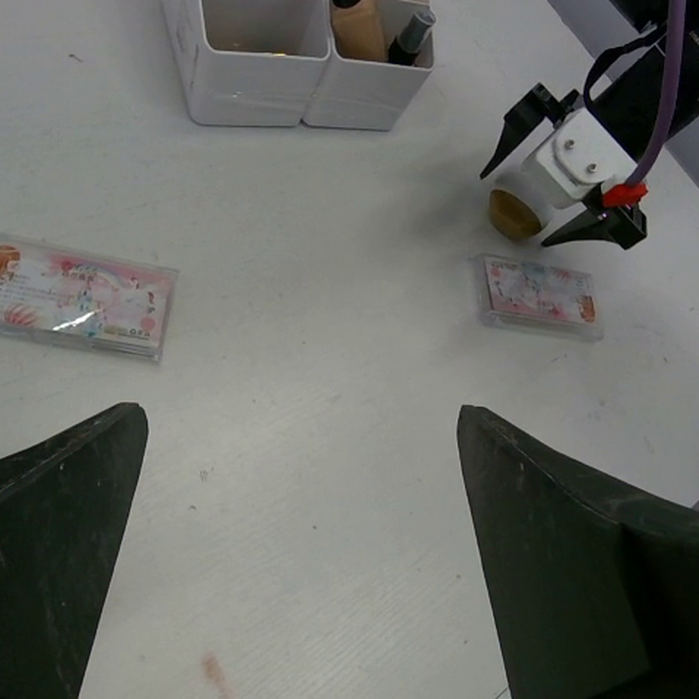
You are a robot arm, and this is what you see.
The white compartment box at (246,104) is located 0.36 m from the end effector's fingertips.
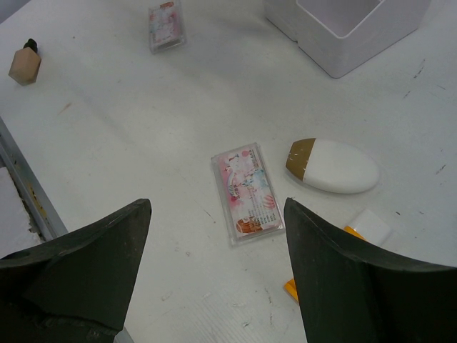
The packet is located 0.18 m from the end effector's fingertips.
